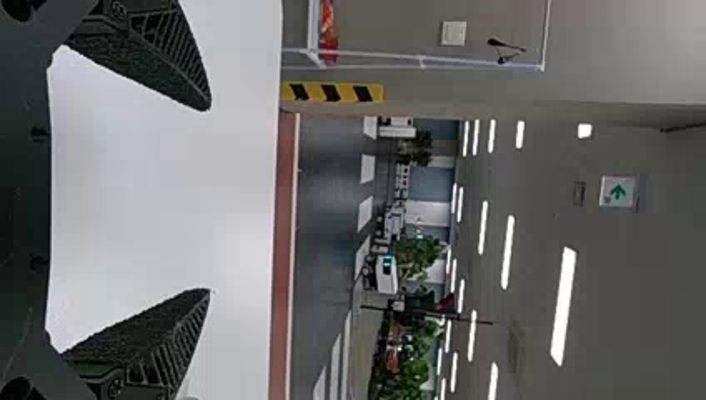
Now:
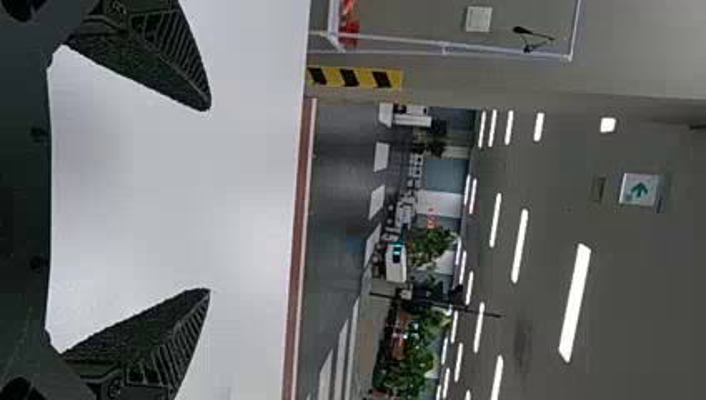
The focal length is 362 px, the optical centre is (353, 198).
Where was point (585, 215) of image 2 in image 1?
[568, 219]
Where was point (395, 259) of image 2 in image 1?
[385, 270]
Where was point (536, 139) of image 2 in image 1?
[518, 146]
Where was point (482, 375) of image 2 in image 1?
[477, 384]
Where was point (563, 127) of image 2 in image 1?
[543, 134]
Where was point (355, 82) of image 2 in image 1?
[336, 97]
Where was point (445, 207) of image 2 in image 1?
[433, 216]
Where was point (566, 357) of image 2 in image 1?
[558, 361]
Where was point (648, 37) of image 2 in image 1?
[614, 46]
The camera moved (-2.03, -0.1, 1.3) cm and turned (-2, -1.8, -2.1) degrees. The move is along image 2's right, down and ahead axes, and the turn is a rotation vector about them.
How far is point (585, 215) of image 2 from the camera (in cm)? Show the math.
In image 1: (568, 219)
Lens distortion: small
Without the rotation = (568, 219) rotated by (2, 1.8, 2.1) degrees = (583, 215)
Disparity in x = 583 - 585 = -2 px, too small to triangulate
Depth by eye ~ 384.6 cm
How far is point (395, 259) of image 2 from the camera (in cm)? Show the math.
In image 1: (385, 270)
Lens distortion: small
Without the rotation = (385, 270) rotated by (2, 1.8, 2.1) degrees = (394, 258)
Disparity in x = 394 - 395 = -1 px, too small to triangulate
Depth by eye ~ 739.3 cm
